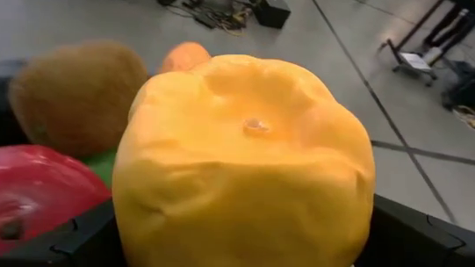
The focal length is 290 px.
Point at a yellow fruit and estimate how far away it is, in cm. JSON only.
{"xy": [244, 179], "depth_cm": 6.6}
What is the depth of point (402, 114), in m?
2.740
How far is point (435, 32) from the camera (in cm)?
340.8
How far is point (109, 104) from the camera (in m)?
0.142
